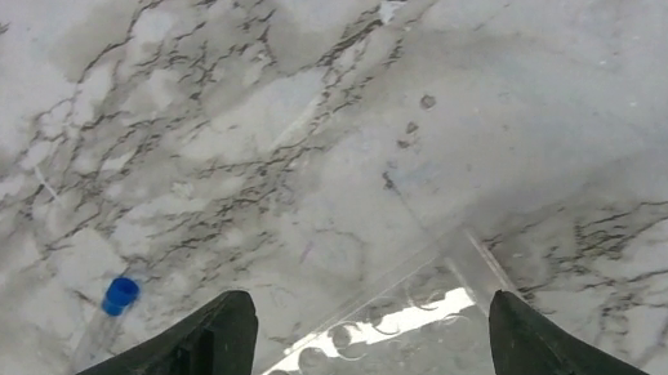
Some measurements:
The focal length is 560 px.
How far are the tips of the gripper jaws from the blue cap at (123, 293), in mm?
Answer: 174 millimetres
